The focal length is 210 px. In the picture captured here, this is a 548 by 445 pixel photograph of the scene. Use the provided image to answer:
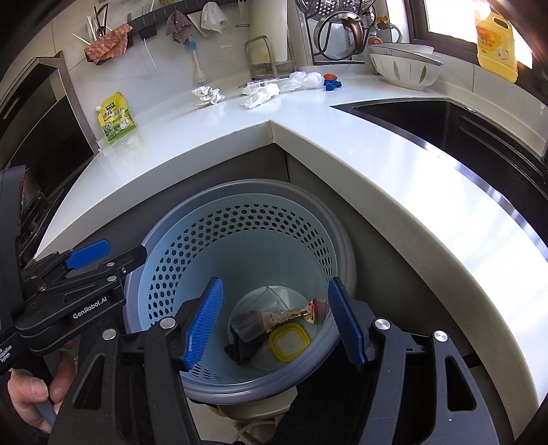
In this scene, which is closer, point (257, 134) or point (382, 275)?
point (382, 275)

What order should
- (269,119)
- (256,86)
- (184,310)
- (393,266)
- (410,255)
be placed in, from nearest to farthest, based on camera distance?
(184,310) → (410,255) → (393,266) → (269,119) → (256,86)

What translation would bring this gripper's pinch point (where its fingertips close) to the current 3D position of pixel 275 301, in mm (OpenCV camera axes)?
(1, 104, 297)

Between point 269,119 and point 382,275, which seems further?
point 269,119

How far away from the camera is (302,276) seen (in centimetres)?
36.3

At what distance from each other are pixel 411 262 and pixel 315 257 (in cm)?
16.7

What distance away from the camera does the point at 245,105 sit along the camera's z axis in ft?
1.078

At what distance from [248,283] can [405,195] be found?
36.4 centimetres

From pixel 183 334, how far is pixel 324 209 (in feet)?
0.601

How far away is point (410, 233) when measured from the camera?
11.6 centimetres

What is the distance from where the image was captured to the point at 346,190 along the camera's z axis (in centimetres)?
17.0

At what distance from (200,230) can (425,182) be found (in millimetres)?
299

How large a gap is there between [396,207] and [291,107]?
9.70 inches

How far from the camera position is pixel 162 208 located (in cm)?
28.0

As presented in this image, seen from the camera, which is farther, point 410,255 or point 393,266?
point 393,266

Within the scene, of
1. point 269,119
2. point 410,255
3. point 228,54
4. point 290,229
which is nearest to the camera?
point 410,255

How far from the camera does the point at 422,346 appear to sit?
0.200ft

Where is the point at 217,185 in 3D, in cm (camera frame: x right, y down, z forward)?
(-8.1, -6.8, 28.7)

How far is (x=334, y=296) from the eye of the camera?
4.22 inches

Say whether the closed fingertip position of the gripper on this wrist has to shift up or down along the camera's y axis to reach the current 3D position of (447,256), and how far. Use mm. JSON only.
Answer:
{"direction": "up", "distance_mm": 24}

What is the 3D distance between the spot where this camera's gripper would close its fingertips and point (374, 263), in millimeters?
114

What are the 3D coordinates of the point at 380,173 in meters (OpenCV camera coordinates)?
(0.080, -0.046, 0.142)

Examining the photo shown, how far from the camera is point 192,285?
1.093 feet

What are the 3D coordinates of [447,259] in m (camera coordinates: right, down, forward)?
(0.098, 0.015, 0.090)

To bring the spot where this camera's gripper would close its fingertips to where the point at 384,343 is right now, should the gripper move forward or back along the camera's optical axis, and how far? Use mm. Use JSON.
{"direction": "back", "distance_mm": 66}

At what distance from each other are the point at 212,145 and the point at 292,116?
11.4 centimetres

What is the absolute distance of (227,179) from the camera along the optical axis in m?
0.301
